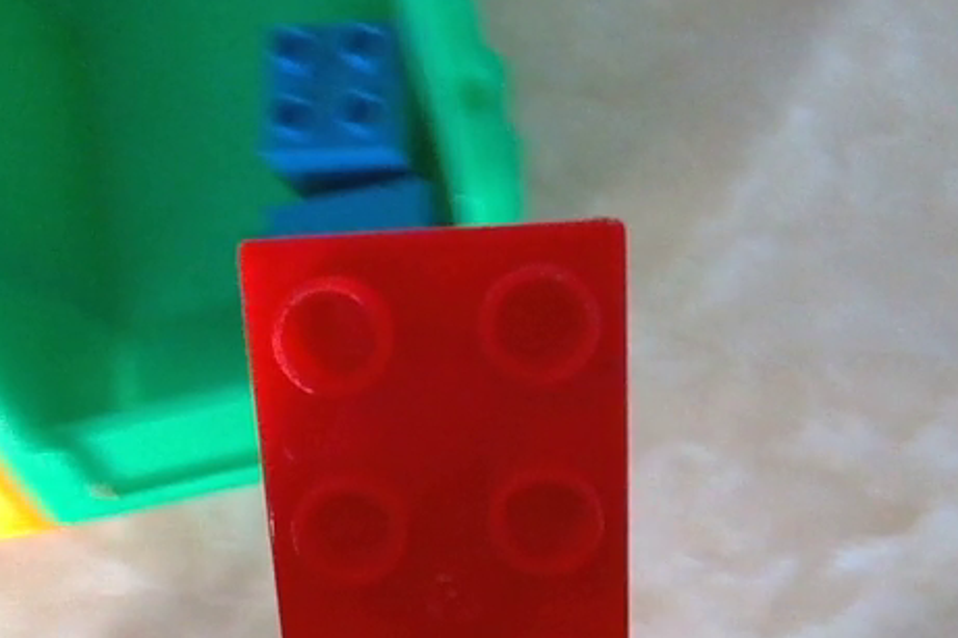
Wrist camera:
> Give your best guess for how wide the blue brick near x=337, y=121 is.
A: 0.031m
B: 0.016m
A: 0.031m
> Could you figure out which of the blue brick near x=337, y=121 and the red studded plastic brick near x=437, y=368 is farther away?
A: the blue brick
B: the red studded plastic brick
A: the blue brick
